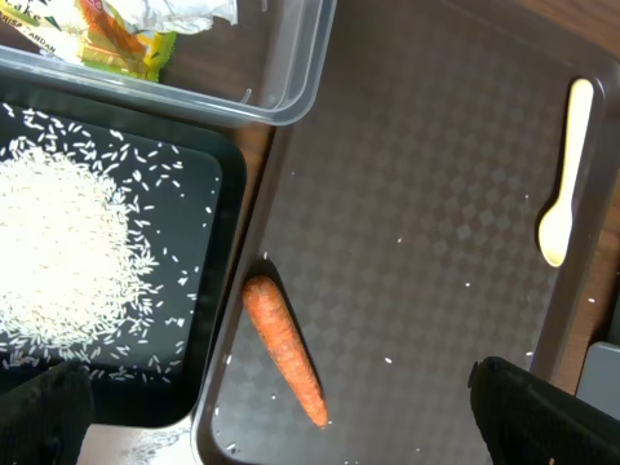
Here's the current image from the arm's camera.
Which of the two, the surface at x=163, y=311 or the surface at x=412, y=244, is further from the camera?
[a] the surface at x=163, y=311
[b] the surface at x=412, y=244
b
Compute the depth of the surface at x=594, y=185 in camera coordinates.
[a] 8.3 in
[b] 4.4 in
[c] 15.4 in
c
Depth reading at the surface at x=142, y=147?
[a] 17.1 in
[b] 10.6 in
b
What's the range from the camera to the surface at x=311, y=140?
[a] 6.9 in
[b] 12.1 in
b
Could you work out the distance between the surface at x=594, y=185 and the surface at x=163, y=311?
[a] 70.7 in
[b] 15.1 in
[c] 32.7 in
b
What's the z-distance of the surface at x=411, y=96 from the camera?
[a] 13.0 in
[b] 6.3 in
a
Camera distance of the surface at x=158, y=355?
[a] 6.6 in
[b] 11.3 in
b
